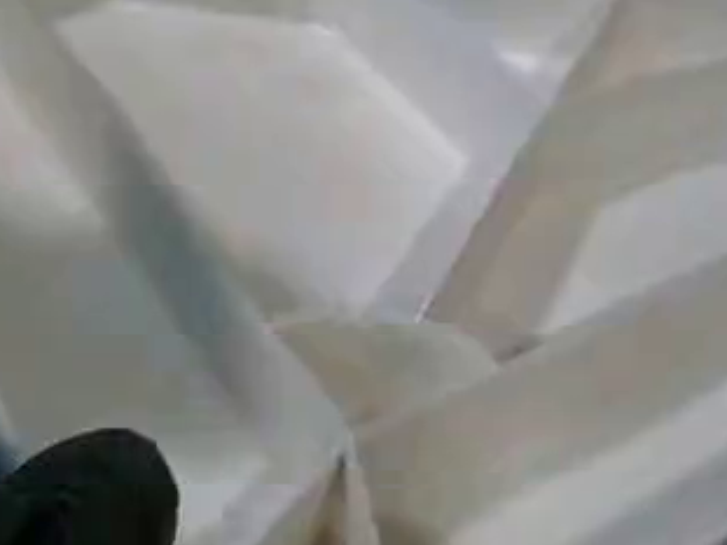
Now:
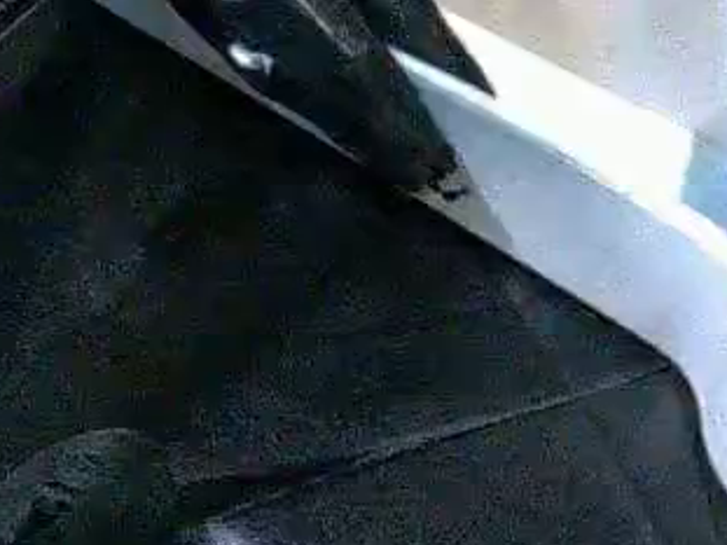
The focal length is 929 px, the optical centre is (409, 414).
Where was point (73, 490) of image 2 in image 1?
on the gripper
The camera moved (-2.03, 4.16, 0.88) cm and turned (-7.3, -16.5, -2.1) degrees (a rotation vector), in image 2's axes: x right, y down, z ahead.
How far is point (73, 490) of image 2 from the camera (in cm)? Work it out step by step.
In image 1: it moves with the camera, so can't triangulate
Estimated depth ≈ 8.0 cm
